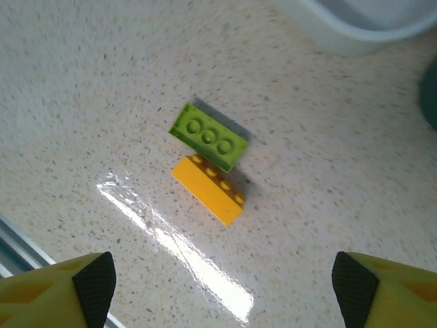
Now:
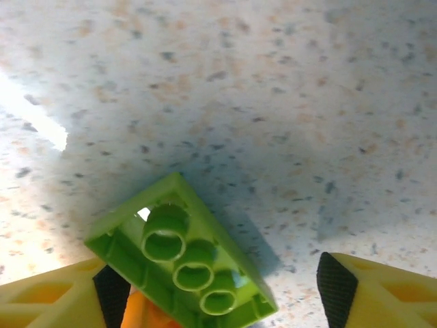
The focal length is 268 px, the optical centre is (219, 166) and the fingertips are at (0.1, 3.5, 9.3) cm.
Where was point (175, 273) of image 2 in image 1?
[200, 137]
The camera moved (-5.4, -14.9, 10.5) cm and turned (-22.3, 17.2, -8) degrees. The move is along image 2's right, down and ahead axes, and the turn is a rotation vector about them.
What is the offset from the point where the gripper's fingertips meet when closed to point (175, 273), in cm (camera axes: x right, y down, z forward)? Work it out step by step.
Same point in image 1: (200, 137)
Lens distortion: small
Corrected for the turn = (200, 137) rotated by (22.3, -17.2, 8) degrees = (119, 4)
Parallax in y = 4 - 273 = -269 px
Pixels from centre = 4 - 166 = -162 px
Depth = (focal length * move down - pixels from centre * move ahead) / parallax = (268 * (-14.9) - (-162) * 10.5) / (-269) = (-3993.2 - (-1701)) / (-269) = -2292.2 / (-269) = 8.5 cm
Right of the camera = (x - centre x) * depth / focal length = (175 - 219) * 8.5 / 268 = -1.4 cm
Down from the camera = (y - centre y) * depth / focal length = (273 - 166) * 8.5 / 268 = 3.4 cm
Offset = (right, down, depth) - fingertips = (-1.4, 3.4, 8.5) - (0.1, 3.5, 9.3) = (-1.5, -0.1, -0.8) cm
Would the fingertips close on that exact spot? yes
